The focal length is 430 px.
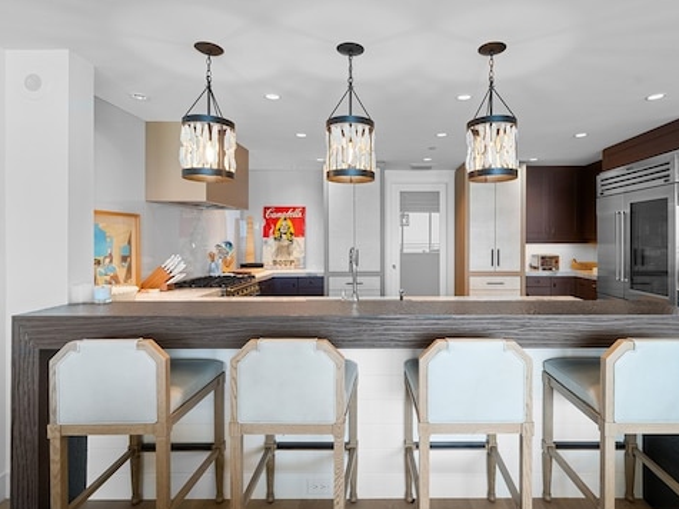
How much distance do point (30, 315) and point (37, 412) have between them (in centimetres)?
44

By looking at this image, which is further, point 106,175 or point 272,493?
point 106,175

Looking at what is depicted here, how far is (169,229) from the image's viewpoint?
4273mm

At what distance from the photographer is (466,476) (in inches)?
87.0

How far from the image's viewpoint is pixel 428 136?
13.2 ft

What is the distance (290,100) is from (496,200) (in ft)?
10.4

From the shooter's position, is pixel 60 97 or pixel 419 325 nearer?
pixel 419 325

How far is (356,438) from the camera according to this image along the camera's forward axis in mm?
2205

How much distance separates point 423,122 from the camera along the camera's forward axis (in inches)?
140

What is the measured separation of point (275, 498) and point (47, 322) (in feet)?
4.49

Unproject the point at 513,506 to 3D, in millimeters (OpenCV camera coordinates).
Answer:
(882, 1262, 2118)

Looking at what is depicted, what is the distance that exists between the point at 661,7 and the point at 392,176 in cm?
425

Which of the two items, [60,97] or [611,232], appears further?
[611,232]

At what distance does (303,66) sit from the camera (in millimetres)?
2491

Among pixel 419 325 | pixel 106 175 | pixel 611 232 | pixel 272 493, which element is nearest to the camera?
pixel 419 325

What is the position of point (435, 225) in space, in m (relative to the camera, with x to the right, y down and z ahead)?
(1.37, -0.42, 5.93)

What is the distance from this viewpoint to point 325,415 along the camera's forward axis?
1.66 metres

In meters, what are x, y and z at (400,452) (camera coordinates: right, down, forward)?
(0.33, 1.02, 2.24)

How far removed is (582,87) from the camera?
2627mm

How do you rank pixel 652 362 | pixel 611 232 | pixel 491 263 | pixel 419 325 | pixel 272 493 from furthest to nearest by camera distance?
pixel 491 263 → pixel 611 232 → pixel 272 493 → pixel 419 325 → pixel 652 362

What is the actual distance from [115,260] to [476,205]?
3.92 metres

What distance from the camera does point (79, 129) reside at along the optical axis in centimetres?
249

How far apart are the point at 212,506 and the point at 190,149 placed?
5.83 ft
